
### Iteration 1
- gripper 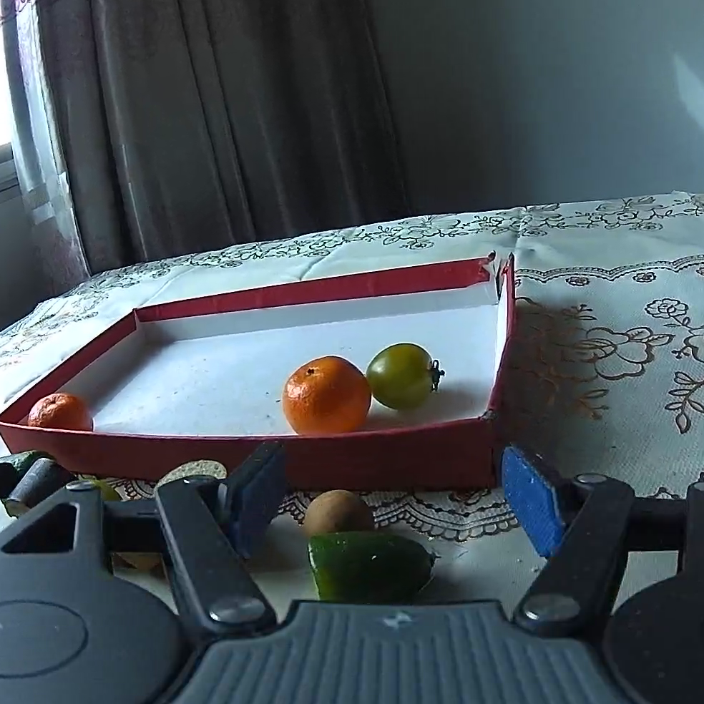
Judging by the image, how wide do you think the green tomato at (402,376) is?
About 1.4 inches, judging by the image.
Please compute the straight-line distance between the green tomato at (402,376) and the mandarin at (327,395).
Just about 1.5 inches.
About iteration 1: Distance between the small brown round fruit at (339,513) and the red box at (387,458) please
Just about 1.3 inches.
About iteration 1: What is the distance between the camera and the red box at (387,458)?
Roughly 8.2 inches.

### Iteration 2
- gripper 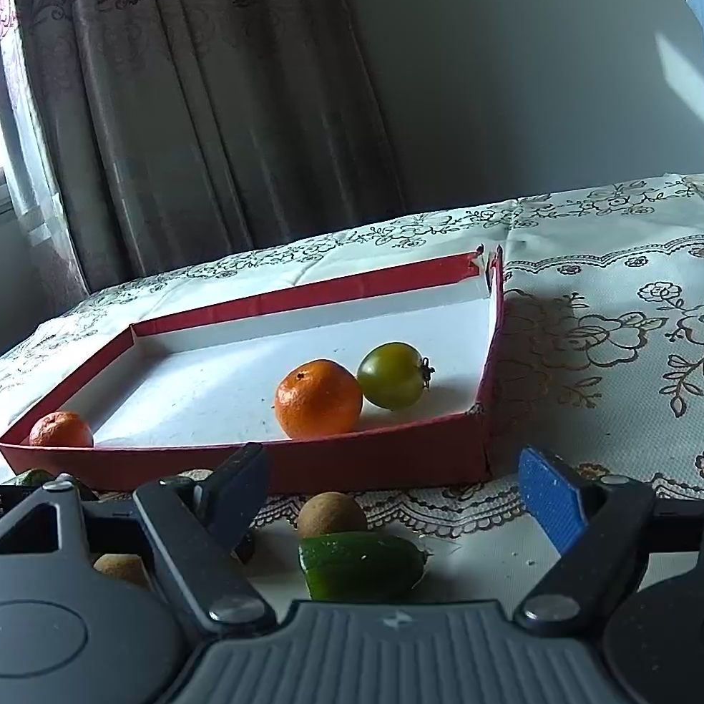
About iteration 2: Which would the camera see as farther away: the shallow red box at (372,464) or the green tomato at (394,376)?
The farther one is the green tomato.
